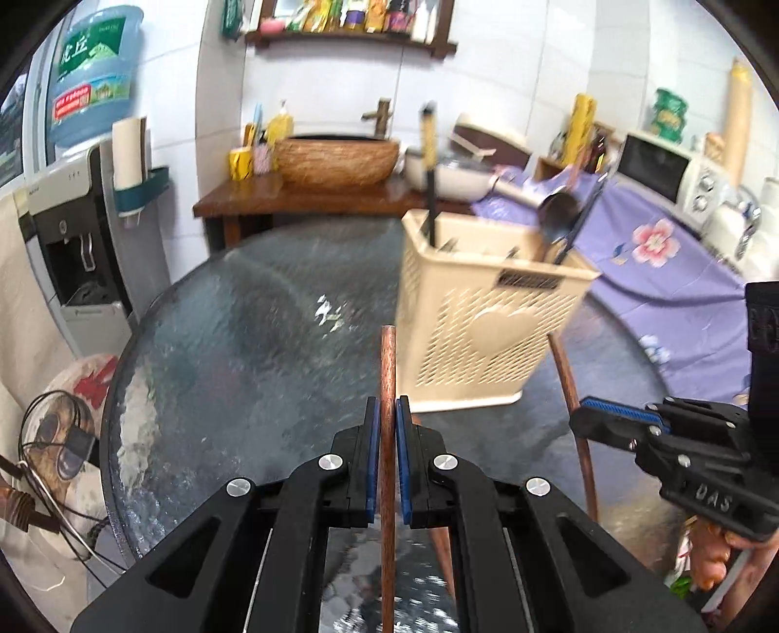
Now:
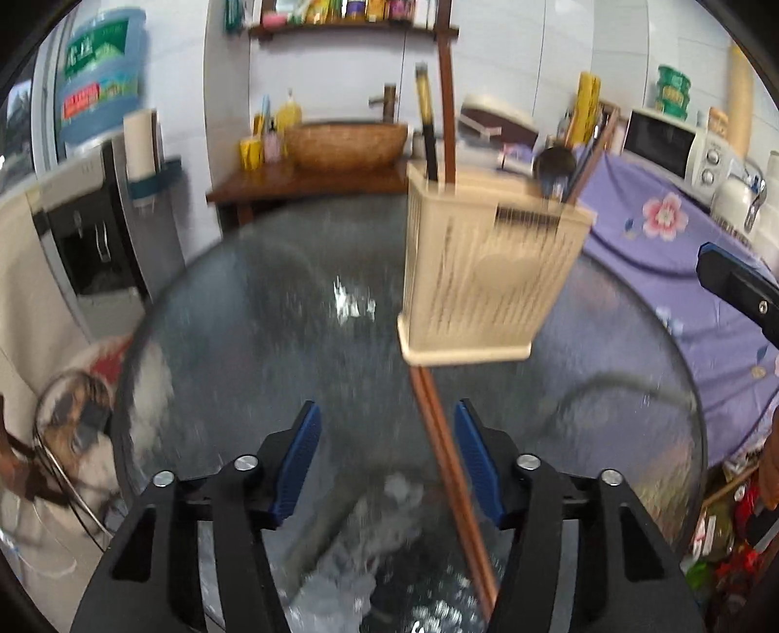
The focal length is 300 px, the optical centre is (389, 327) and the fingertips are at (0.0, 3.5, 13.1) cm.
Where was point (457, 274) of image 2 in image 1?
[452, 333]
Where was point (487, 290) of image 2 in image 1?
[481, 348]
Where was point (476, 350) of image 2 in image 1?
[466, 399]
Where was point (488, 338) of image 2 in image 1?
[478, 388]
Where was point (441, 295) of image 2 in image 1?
[435, 352]
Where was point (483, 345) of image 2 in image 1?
[474, 394]
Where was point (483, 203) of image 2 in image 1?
[482, 263]
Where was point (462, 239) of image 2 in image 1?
[459, 300]
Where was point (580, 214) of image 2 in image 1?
[582, 273]
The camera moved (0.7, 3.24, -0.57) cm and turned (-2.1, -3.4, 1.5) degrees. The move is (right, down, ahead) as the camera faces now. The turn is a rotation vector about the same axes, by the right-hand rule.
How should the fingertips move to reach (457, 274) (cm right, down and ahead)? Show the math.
Same point in image 1: (452, 333)
Lens distortion: small
Corrected for the turn = (452, 333) rotated by (2.1, 3.4, -1.5) degrees = (471, 320)
Parallax in y = 320 - 274 = 46 px
Pixels from centre = 320 - 327 = -7 px
Depth = (focal length · move down - pixels from centre · move ahead) / parallax = (300 · 3.24 - (-7) · (-0.57)) / 46 = (972 - 3.99) / 46 = 968.01 / 46 = 21.0 cm
Right of the camera ≈ 4.9 cm
Down from the camera ≈ -3.8 cm
From the fingertips = (right, down, depth) - fingertips = (4.9, -3.8, 21.0) - (0.0, 3.5, 13.1) = (4.9, -7.3, 7.9) cm
Between the fingers? no
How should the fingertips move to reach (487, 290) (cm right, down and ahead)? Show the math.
Same point in image 1: (481, 348)
Lens distortion: small
Corrected for the turn = (481, 348) rotated by (2.1, 3.4, -1.5) degrees = (501, 335)
Parallax in y = 335 - 290 = 45 px
Pixels from centre = 335 - 327 = 8 px
Depth = (focal length · move down - pixels from centre · move ahead) / parallax = (300 · 3.24 - 8 · (-0.57)) / 45 = (972 - (-4.56)) / 45 = 976.56 / 45 = 21.7 cm
Right of the camera ≈ 7.4 cm
Down from the camera ≈ -2.8 cm
From the fingertips = (right, down, depth) - fingertips = (7.4, -2.8, 21.7) - (0.0, 3.5, 13.1) = (7.4, -6.3, 8.6) cm
Between the fingers? no
